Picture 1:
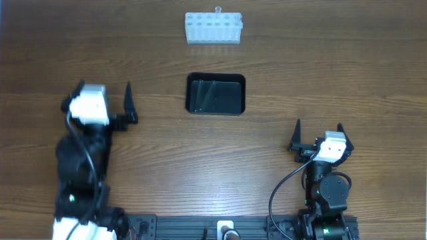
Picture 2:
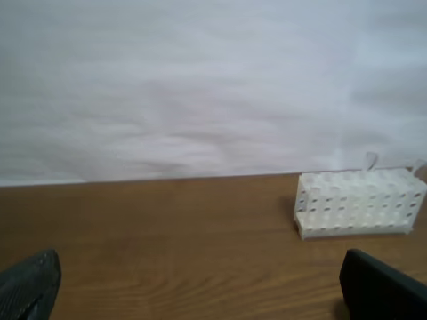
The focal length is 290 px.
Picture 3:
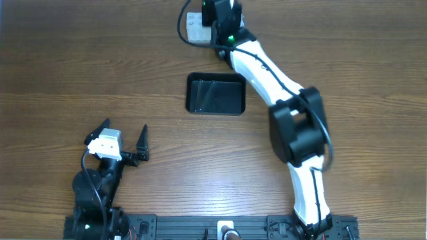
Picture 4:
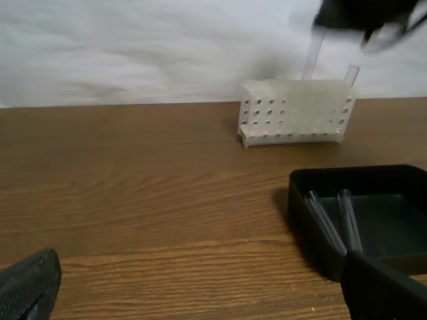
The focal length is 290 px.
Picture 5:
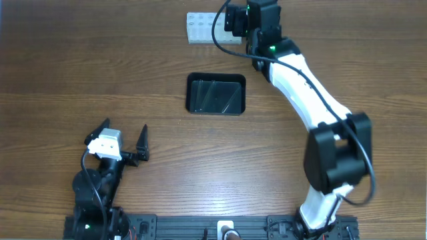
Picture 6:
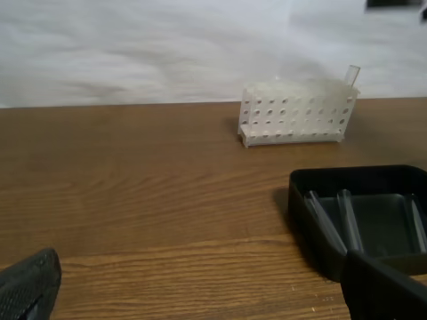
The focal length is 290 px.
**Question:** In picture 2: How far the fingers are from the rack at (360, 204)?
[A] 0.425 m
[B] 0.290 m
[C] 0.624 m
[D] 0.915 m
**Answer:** A

